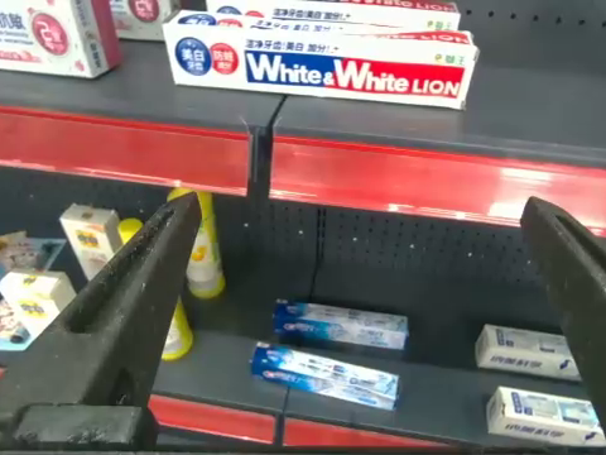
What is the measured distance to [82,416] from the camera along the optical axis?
2.54 inches

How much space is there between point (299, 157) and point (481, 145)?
11.2cm

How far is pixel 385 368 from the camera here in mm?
591

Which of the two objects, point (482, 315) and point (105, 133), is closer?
point (105, 133)

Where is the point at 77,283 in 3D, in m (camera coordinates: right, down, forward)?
(-0.368, 0.092, 0.697)

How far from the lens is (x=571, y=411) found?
48.3 centimetres

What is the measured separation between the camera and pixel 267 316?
661 millimetres

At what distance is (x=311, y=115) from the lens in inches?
10.82

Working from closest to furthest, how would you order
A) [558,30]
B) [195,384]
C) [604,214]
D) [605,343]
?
1. [605,343]
2. [604,214]
3. [558,30]
4. [195,384]

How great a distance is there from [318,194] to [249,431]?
1.448 ft

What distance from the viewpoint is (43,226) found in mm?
809

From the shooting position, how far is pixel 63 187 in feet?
2.549

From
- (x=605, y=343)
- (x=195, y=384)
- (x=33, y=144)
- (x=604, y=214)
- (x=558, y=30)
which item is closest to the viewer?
(x=605, y=343)

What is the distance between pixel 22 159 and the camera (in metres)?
0.302

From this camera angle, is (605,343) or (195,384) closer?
(605,343)

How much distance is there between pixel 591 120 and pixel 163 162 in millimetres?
294

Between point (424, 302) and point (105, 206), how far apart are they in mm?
601

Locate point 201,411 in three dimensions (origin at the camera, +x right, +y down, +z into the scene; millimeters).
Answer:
(-138, 252, 569)

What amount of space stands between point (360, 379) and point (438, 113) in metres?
0.385

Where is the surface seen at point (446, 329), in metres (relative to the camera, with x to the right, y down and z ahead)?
(0.230, 0.162, 0.642)

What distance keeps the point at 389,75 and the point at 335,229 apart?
1.460ft

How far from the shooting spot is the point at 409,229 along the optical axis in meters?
0.693
